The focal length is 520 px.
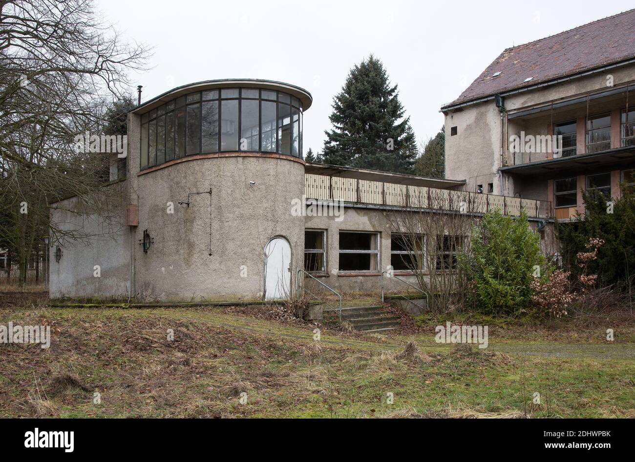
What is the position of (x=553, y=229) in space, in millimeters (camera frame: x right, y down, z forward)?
(12350, -89, 27406)

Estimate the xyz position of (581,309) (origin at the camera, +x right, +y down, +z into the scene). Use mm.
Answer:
(8478, 2522, 16859)

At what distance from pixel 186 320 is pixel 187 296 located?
5.70m

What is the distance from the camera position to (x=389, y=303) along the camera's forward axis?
1817cm

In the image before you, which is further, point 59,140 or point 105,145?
point 105,145

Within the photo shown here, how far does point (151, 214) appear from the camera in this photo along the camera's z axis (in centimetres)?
2016

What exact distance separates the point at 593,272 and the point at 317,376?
16.0 m

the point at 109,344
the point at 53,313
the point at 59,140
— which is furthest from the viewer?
the point at 59,140

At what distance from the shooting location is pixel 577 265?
2102 centimetres

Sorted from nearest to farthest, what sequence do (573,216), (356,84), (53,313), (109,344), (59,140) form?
(109,344), (53,313), (59,140), (573,216), (356,84)

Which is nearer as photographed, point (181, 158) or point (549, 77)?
point (181, 158)

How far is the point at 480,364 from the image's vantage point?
9.60 meters

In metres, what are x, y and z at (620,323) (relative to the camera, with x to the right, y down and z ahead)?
(9.22, 2.82, 15.98)

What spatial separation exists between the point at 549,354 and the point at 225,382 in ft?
23.7

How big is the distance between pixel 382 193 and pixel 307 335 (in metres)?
10.5

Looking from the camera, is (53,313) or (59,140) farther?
(59,140)

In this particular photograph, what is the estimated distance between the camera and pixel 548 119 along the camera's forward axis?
29.8m

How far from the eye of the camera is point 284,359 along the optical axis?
1017cm

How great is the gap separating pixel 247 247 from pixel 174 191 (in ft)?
12.6

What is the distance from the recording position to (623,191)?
21.1m

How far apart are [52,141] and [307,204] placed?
29.0 feet

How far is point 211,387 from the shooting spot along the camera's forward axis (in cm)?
765

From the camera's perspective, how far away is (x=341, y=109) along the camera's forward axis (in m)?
44.1
